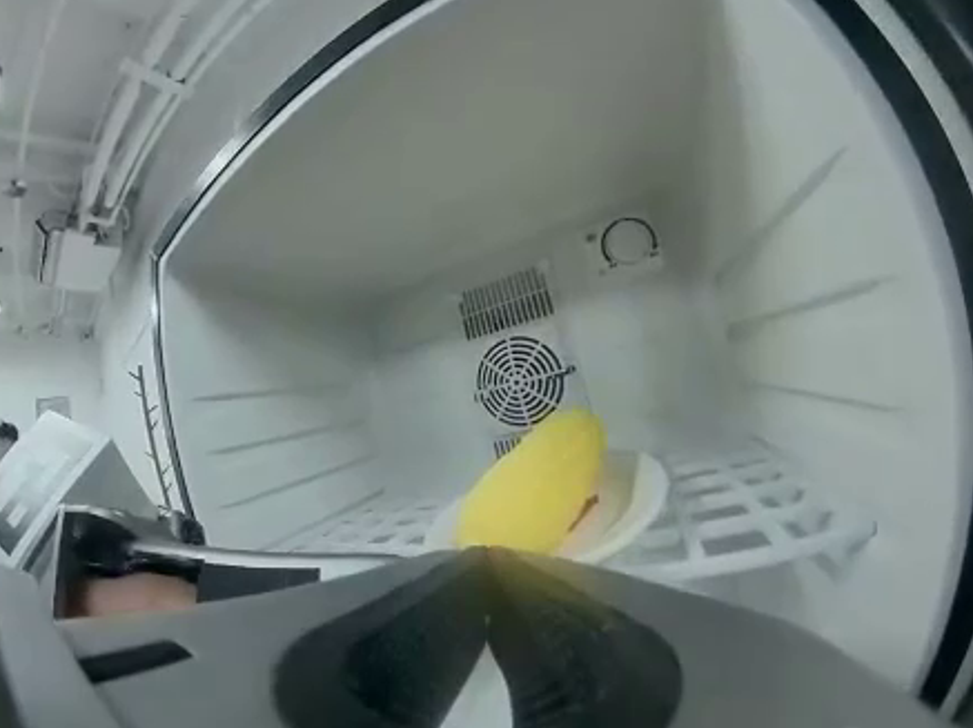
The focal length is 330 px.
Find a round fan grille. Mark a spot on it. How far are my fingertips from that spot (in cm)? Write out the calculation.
Where the fingertips would meet: pixel (471, 536), depth: about 10.7 cm
Round fan grille: pixel (517, 377), depth: about 29.0 cm
Forward = object depth - fingertip depth = 29.0 - 10.7 = 18.3 cm
Right of the fingertips: about 2.9 cm
Down from the fingertips: about -5.4 cm
Straight-line distance = sqrt(forward^2 + right^2 + down^2) = sqrt(18.3^2 + 2.9^2 + (-5.4)^2) = 19.3 cm
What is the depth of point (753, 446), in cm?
19.9
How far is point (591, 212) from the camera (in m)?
0.258
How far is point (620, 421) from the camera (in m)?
0.266
